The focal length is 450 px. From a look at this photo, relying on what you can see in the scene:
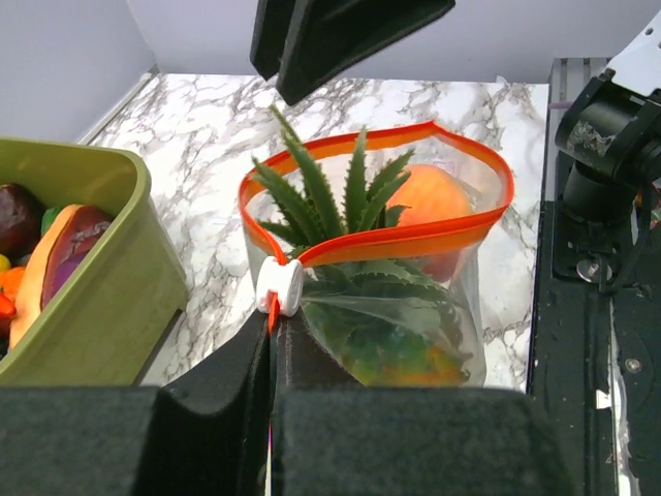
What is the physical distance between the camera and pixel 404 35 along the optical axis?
0.649 ft

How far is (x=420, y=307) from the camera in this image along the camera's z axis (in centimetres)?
16.1

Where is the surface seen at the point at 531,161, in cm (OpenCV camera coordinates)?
(24.9, -10.7, 57.6)

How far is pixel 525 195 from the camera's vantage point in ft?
1.771

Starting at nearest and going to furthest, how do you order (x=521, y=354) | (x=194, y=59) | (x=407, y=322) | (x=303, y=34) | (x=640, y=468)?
1. (x=407, y=322)
2. (x=303, y=34)
3. (x=640, y=468)
4. (x=521, y=354)
5. (x=194, y=59)

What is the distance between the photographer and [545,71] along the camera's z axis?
71.4cm

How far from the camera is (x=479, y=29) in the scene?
2.273 feet

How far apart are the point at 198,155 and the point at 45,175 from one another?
0.769 ft

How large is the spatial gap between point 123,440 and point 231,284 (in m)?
0.489

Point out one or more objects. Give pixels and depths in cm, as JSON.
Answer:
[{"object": "white slider", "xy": [280, 286], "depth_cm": 11.8}, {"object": "zip-top bag", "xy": [394, 315], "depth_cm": 15.9}, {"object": "zipper", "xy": [394, 240], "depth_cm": 14.3}, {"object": "leafy fruit", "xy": [308, 207], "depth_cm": 16.5}, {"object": "tabletop", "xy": [197, 124], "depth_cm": 73.8}]

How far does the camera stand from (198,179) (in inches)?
25.24

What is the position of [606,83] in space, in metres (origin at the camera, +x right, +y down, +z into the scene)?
(0.238, -0.142, 0.403)

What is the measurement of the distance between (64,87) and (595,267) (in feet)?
2.683

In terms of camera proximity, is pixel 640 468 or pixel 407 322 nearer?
pixel 407 322

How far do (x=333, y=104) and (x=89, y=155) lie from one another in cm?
39.8

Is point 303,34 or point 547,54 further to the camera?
point 547,54

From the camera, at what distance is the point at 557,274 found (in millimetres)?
459

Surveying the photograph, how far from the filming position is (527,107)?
64.6 centimetres
